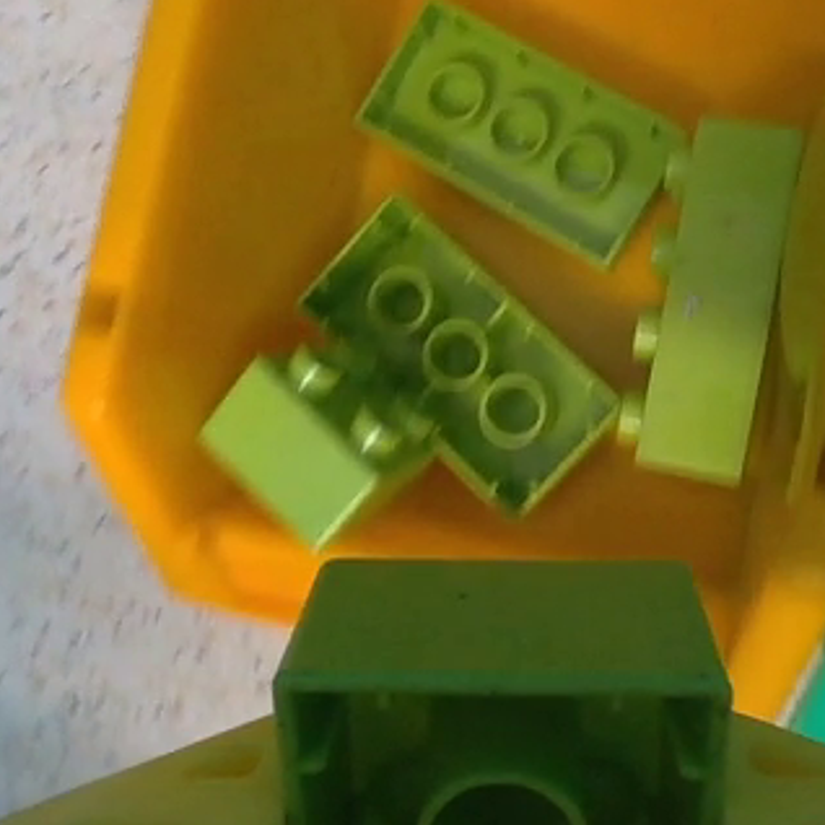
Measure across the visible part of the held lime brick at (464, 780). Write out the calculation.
True size ≈ 3.0 cm
Endpoints: (286, 780), (722, 780)
Size in the image = 722 - 286 = 436 px
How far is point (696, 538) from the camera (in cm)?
21.1
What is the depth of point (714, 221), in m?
0.181
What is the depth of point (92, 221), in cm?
25.0
